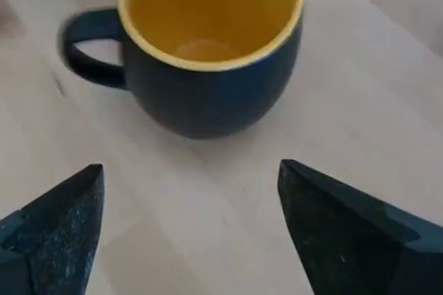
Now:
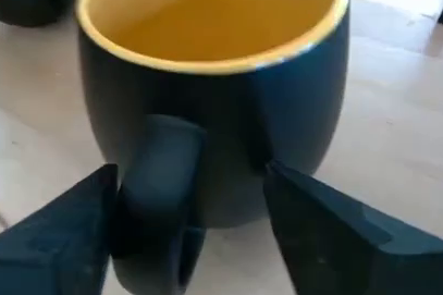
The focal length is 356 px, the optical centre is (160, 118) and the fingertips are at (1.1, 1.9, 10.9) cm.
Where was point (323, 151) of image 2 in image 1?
[267, 109]
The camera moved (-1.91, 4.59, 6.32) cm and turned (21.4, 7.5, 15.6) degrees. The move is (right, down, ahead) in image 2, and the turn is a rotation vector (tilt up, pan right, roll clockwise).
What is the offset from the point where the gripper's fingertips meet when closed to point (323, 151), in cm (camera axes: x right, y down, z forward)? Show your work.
Same point in image 1: (267, 109)
Lens distortion: small
Without the rotation = (267, 109) rotated by (-21.4, -7.5, -15.6) degrees = (234, 220)
Parallax in x = 234 − 323 = -89 px
Pixels from centre = 234 − 160 = 74 px
Depth = (focal length × move right − pixels from centre × move ahead) / parallax = (356 × (-1.91) − 74 × 6.32) / (-89) = (-679.96 − 467.68) / (-89) = -1147.64 / (-89) = 12.9 cm
Right of the camera = (x − centre x) × depth / focal length = (323 − 160) × 12.9 / 356 = 5.9 cm
Down from the camera = (y − centre y) × depth / focal length = (151 − 118) × 12.9 / 356 = 1.2 cm
Offset = (right, down, depth) − fingertips = (5.9, 1.2, 12.9) − (1.1, 1.9, 10.9) = (4.8, -0.7, 2.0) cm
Between the fingers? no
